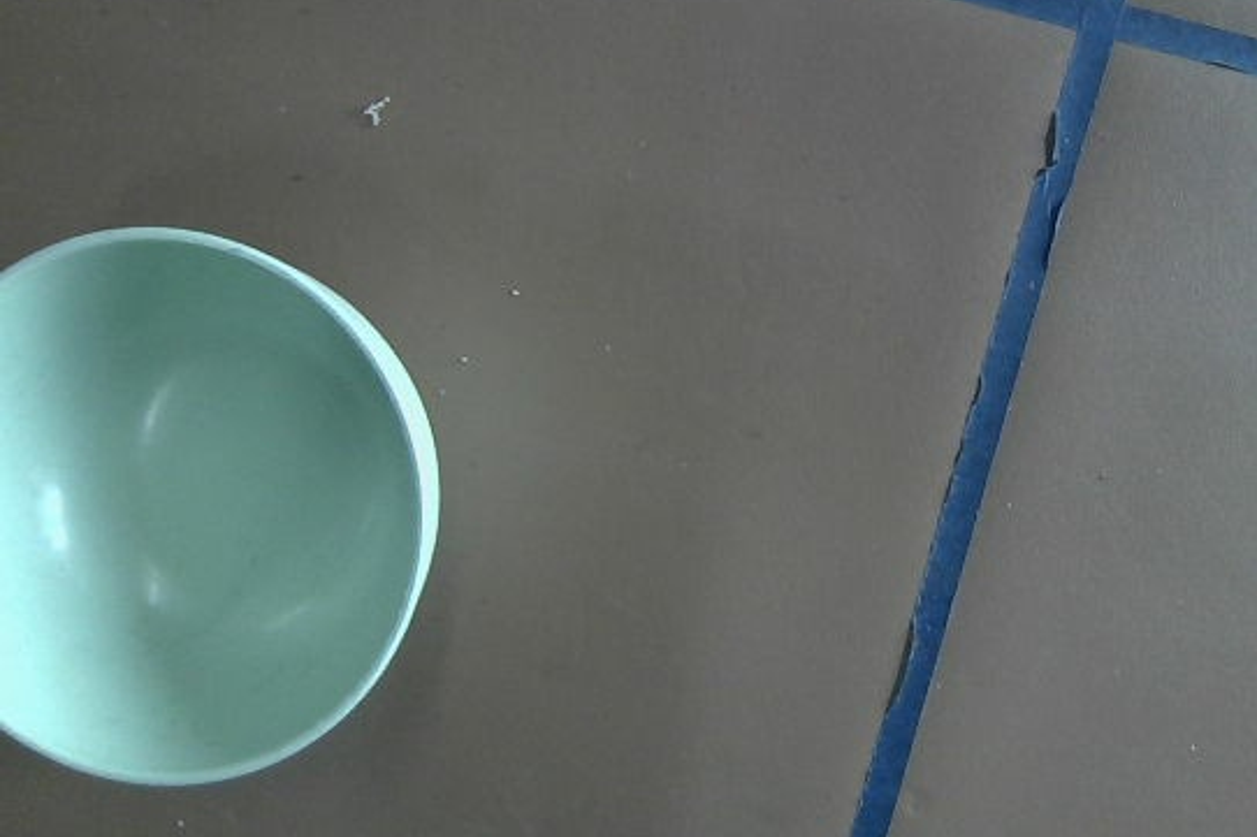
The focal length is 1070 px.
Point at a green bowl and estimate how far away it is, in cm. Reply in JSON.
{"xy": [219, 467], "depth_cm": 29.7}
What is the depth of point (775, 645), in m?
0.307
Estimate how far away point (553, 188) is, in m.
0.305
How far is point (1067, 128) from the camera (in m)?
0.297
